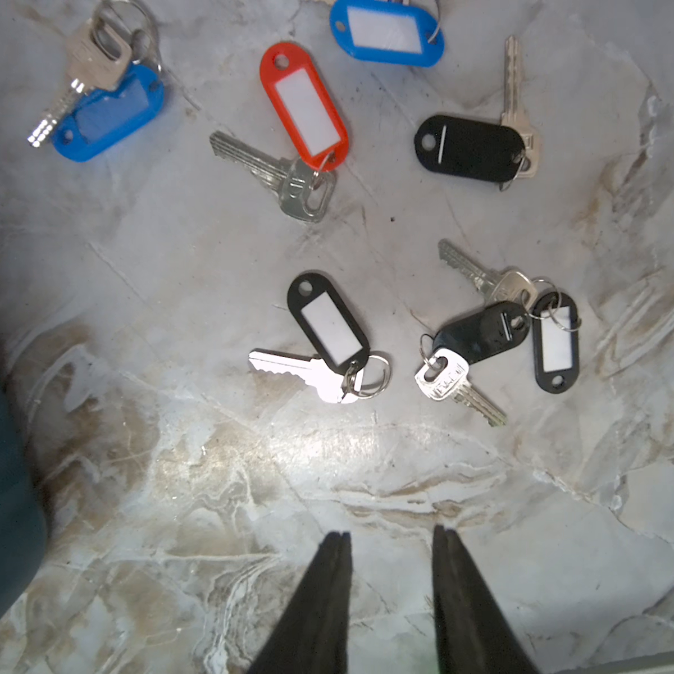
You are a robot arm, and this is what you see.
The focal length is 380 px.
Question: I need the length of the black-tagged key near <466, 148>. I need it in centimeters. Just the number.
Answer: 4.8

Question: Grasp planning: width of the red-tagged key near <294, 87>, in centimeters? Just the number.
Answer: 2.2

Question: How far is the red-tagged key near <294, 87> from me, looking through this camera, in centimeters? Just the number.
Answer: 15.3

